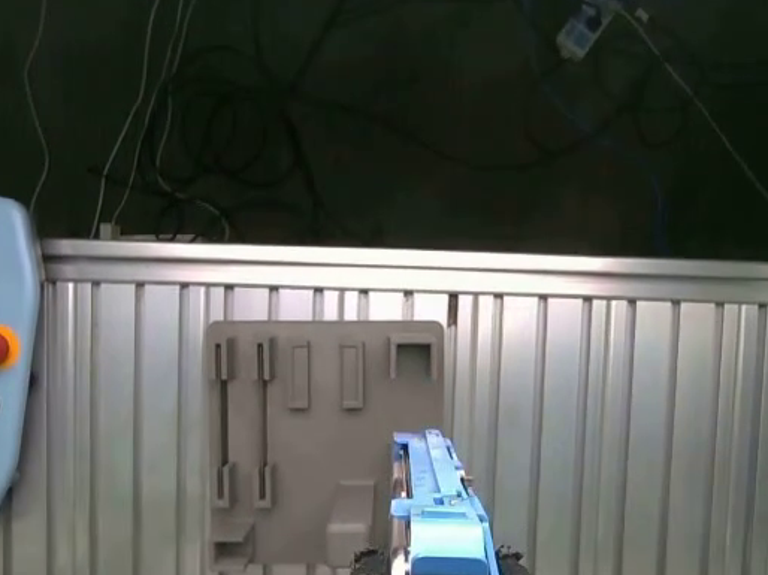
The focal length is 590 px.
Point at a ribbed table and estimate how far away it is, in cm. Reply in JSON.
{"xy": [665, 478], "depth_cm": 53.3}
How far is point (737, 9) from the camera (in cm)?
131.2
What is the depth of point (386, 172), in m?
1.336
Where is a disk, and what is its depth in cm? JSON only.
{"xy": [435, 530], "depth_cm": 14.2}
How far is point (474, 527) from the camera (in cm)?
14.4
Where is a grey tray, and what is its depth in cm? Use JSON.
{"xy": [321, 432], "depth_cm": 52.2}
